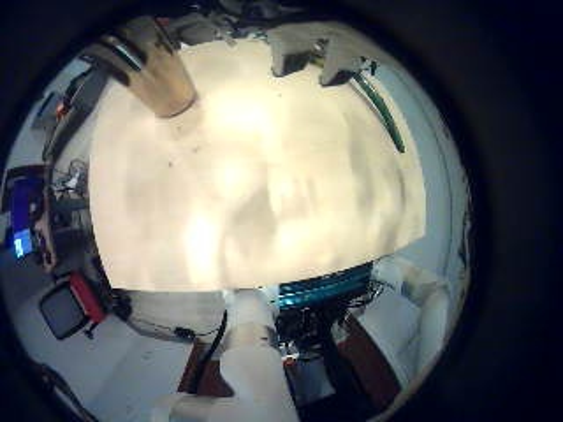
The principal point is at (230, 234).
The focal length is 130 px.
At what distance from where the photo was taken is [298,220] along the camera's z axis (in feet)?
0.762

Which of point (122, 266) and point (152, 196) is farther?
point (122, 266)

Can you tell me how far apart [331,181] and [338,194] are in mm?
30

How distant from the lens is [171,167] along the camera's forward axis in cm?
22.8

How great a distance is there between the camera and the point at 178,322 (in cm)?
115.6

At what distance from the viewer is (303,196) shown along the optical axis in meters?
0.222

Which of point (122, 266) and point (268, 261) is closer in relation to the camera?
point (268, 261)

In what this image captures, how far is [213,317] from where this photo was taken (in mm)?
1109

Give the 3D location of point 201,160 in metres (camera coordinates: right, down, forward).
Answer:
(-0.057, -0.137, 0.223)

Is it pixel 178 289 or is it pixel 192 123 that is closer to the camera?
pixel 192 123

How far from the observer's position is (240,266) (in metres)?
0.259

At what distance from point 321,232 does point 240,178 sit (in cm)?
19.1

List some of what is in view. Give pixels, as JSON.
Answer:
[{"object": "stem", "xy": [379, 106]}, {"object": "vase", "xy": [159, 71]}]

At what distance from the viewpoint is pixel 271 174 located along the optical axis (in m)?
0.220

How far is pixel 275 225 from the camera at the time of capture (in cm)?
23.7

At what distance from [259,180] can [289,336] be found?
49.5cm

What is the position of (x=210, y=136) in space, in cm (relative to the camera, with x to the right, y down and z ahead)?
(-4.1, -18.6, 21.2)

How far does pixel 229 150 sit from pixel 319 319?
1.771 ft
